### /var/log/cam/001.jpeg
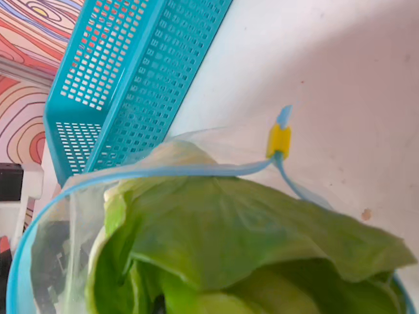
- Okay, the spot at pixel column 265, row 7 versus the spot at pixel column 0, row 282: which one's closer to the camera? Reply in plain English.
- In the comparison between the spot at pixel column 265, row 7 and the spot at pixel column 0, row 282, the closer to the camera is the spot at pixel column 0, row 282.
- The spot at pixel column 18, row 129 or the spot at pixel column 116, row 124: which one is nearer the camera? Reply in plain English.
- For the spot at pixel column 18, row 129 versus the spot at pixel column 116, row 124, closer to the camera is the spot at pixel column 116, row 124.
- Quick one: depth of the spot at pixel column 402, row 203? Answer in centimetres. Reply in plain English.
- The depth at the spot at pixel column 402, row 203 is 24.2 cm.
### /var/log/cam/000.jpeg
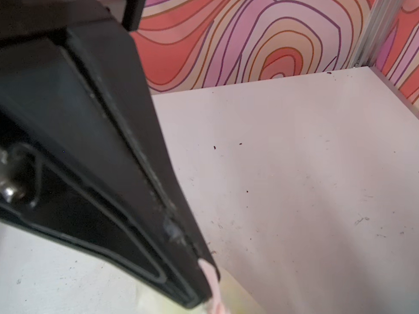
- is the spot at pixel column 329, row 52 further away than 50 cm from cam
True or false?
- True.
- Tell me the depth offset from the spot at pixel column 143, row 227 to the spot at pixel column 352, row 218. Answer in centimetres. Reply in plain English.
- Seen from the camera, the spot at pixel column 352, row 218 lies further off than the spot at pixel column 143, row 227 by about 29.4 cm.
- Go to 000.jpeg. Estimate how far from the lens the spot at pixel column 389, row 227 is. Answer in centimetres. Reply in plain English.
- In camera coordinates, the spot at pixel column 389, row 227 has a depth of 37.0 cm.
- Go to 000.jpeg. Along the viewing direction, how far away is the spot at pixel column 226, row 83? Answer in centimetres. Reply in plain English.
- From where the picture was taken, the spot at pixel column 226, row 83 is about 63.5 cm away.
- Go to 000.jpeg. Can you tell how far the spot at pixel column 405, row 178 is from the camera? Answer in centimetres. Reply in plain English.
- The spot at pixel column 405, row 178 appears at a camera distance of 42.4 cm.
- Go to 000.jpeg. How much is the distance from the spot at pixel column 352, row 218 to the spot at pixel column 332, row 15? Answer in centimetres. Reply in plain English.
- Measured point to point, the spot at pixel column 352, row 218 and the spot at pixel column 332, row 15 are 39.5 cm apart.
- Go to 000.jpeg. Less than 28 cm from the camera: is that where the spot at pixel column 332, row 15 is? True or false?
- False.
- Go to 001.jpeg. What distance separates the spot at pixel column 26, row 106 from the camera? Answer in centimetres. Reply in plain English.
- The camera is separated from the spot at pixel column 26, row 106 by 86.7 cm.
